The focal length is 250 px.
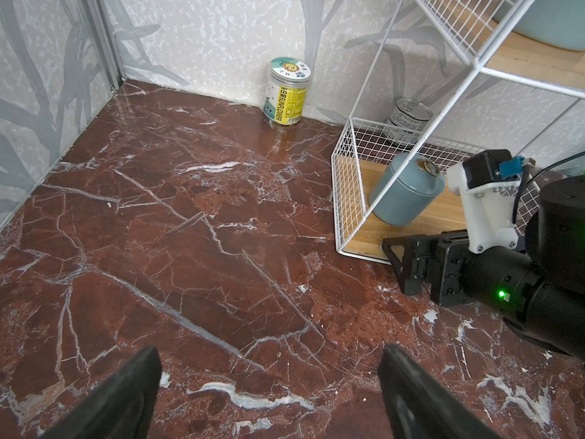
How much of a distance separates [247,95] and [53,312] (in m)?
0.467

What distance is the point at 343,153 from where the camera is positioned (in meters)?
0.463

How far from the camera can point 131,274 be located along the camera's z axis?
272mm

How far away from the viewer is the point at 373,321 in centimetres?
31.9

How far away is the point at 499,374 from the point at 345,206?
0.265m

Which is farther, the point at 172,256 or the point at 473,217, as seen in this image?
the point at 172,256

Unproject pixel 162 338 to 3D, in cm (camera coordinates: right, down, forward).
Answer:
(-13.8, 11.7, 24.7)

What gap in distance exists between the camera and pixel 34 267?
0.814ft

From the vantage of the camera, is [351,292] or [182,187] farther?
[182,187]

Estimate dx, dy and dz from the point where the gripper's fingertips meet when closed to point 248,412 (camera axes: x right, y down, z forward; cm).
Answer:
(-3.4, 12.4, 14.0)

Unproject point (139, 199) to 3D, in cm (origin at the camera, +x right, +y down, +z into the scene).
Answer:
(-21.6, -2.6, 32.7)

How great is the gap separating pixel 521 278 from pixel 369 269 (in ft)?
0.522

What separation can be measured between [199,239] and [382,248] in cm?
25.3

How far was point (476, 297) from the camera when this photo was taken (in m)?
0.263

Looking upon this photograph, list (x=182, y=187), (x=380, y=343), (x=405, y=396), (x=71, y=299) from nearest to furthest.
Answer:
(x=405, y=396) < (x=71, y=299) < (x=380, y=343) < (x=182, y=187)

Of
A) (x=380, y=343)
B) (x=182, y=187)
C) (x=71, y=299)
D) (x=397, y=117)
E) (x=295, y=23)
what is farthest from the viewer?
(x=397, y=117)

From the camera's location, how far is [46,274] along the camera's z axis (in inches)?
9.77

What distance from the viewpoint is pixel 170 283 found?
27.9cm

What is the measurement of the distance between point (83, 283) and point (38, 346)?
0.063 meters

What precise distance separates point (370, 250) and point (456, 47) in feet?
0.757

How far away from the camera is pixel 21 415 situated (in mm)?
189

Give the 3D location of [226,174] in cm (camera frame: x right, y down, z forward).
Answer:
(-10.9, -6.8, 39.0)

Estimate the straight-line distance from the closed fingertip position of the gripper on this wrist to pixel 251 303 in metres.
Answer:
0.205

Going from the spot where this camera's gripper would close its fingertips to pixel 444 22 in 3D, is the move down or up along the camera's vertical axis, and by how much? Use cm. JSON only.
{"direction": "up", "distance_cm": 20.9}

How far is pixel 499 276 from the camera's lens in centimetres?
24.2

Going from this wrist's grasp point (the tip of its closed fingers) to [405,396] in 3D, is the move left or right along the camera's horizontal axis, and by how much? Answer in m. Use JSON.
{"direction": "right", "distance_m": 0.044}
